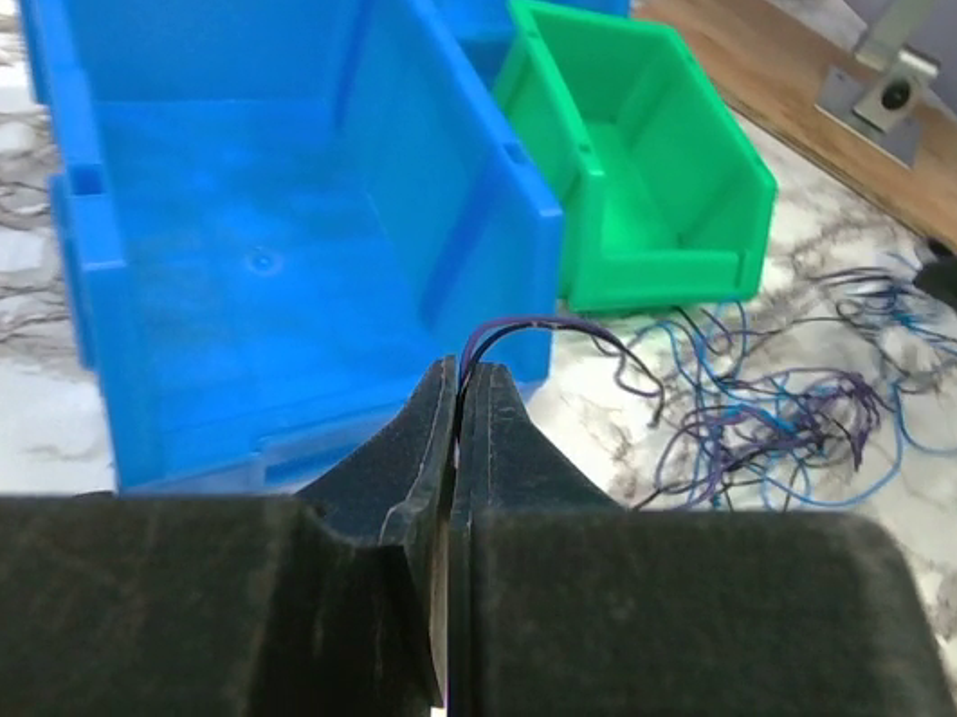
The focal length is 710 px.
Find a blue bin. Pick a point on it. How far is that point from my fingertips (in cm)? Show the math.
Where the fingertips would meet: pixel (471, 382), depth ≈ 14.9 cm
Blue bin: pixel (300, 199), depth ≈ 35.5 cm
Ahead = object depth - fingertip depth = 35.5 - 14.9 = 20.6 cm
Right of the fingertips ≈ -9.5 cm
Down from the fingertips ≈ -6.6 cm
Total distance = √(ahead² + right² + down²) = √(20.6² + (-9.5)² + (-6.6)²) = 23.6 cm
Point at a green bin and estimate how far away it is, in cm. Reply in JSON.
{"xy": [664, 186], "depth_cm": 45.0}
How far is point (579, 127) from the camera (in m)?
0.346
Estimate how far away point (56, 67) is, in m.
0.210
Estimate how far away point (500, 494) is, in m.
0.079
